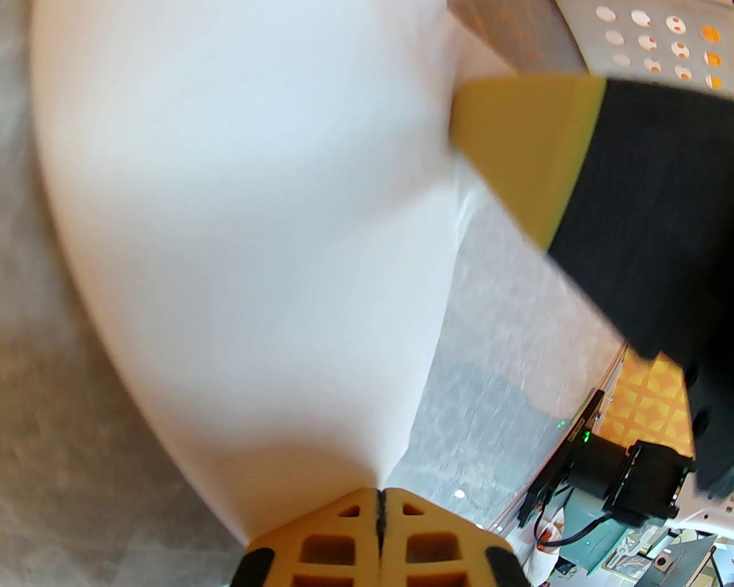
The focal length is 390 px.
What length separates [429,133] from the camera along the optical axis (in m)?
0.074

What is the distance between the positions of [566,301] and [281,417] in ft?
0.540

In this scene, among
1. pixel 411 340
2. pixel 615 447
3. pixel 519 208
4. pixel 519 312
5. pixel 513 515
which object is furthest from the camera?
pixel 615 447

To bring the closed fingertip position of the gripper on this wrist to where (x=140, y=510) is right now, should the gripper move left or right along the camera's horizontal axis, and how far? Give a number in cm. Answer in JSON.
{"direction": "left", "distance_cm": 3.8}

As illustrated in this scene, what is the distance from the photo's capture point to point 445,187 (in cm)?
8.3

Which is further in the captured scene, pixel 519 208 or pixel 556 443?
pixel 556 443

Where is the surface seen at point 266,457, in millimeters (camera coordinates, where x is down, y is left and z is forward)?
(28, 19, 66)

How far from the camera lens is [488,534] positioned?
0.210ft

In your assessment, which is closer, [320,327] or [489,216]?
[320,327]

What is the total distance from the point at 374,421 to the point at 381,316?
0.025m

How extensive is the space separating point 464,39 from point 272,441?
0.100 m

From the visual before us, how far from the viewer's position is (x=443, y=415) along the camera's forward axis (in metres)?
0.120

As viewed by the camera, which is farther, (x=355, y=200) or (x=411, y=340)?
(x=411, y=340)

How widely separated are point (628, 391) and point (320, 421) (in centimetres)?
68.3

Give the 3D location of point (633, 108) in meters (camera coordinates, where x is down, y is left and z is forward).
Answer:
(-0.031, -0.042, 0.042)

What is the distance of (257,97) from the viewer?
4.7 cm

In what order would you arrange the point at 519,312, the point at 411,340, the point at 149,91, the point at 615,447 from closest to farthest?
the point at 149,91
the point at 411,340
the point at 519,312
the point at 615,447

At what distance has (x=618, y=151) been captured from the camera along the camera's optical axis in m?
0.047

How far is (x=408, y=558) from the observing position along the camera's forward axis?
0.204ft

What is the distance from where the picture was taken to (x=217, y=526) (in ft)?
0.226

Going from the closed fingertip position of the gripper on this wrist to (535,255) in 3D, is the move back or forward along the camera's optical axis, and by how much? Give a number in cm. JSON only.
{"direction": "forward", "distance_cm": 4.2}

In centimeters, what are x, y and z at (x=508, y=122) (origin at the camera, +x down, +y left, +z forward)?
(-3.4, -2.6, 6.1)

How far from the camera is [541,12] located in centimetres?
9.7

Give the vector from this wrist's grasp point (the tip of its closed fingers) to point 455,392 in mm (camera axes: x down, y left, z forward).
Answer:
(-18, -33, 28)

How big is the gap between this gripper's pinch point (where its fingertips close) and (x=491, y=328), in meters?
0.069

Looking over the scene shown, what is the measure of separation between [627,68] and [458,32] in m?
0.110

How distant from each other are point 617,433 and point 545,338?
0.598 meters
